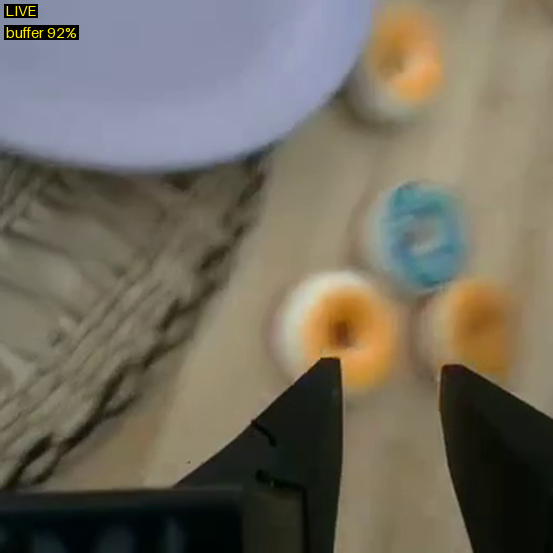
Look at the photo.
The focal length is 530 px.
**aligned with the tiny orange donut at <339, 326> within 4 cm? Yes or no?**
Yes

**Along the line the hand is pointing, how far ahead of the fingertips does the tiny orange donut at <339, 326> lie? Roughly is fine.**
Approx. 9 cm

